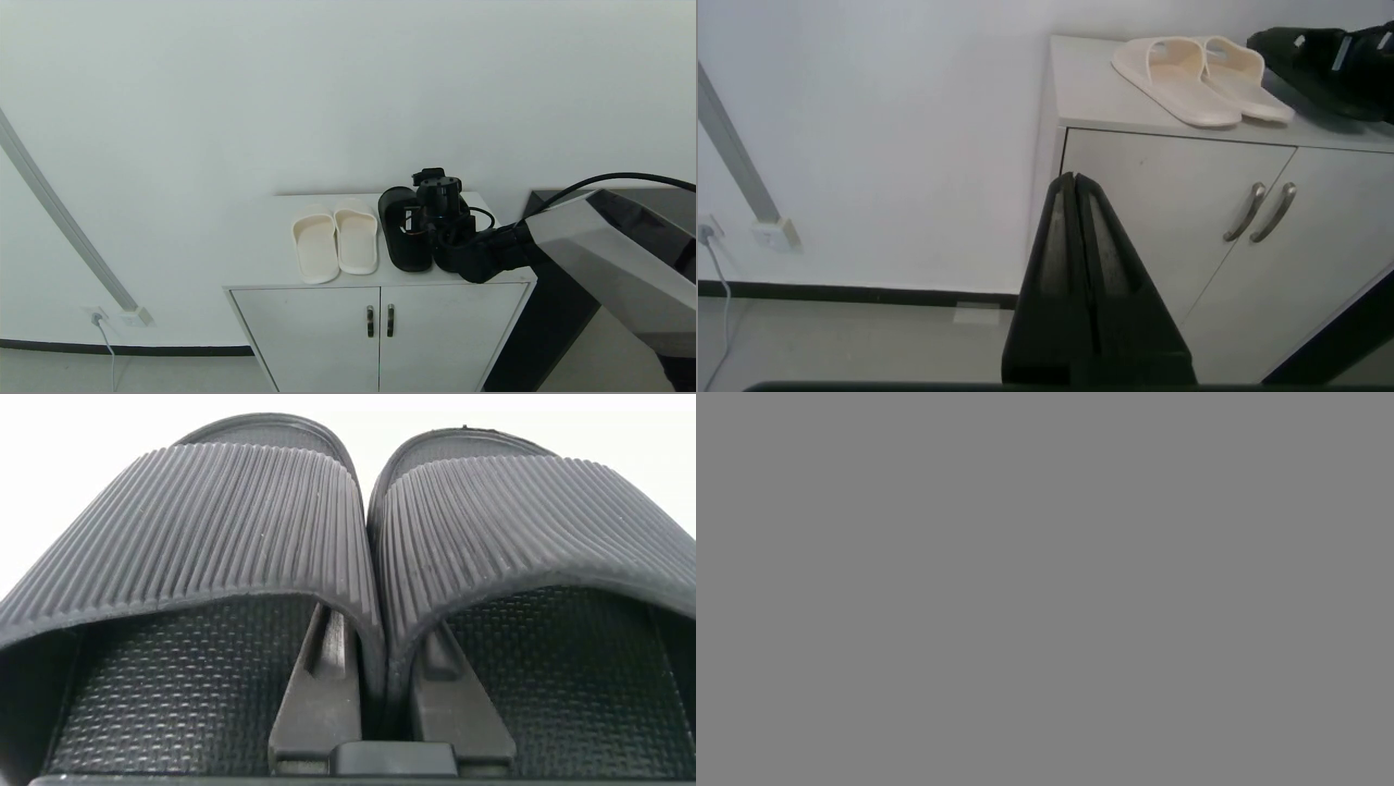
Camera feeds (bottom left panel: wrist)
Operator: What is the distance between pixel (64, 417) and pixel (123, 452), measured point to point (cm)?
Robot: around 3.6 cm
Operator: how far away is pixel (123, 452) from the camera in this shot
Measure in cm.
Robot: around 23.7 cm
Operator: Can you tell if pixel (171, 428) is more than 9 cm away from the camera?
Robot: yes
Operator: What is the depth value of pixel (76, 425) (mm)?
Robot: around 225 mm
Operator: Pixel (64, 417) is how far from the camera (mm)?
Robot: around 222 mm
